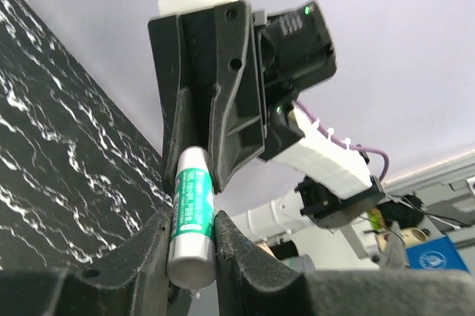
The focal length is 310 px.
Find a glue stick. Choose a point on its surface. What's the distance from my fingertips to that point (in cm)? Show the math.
Where the fingertips would meet: at (192, 212), depth ≈ 14.9 cm
Glue stick: at (190, 262), depth ≈ 11.5 cm
Ahead = object depth − fingertip depth = 11.5 − 14.9 = -3.4 cm
Right of the fingertips ≈ 0.0 cm
Down from the fingertips ≈ 1.5 cm
Straight-line distance = √(ahead² + right² + down²) = √((-3.4)² + 0.0² + 1.5²) = 3.7 cm
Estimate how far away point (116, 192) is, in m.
0.672
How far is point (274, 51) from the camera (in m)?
0.273
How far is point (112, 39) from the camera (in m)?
0.739
